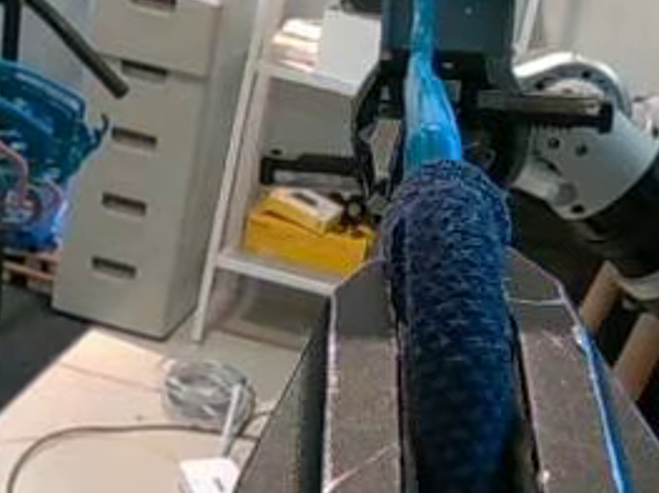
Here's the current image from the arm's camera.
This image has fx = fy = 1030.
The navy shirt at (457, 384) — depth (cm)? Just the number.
7.9
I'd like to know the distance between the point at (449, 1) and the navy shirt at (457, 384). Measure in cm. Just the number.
26.1
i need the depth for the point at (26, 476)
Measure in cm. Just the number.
150.3
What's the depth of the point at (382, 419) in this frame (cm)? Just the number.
7.8
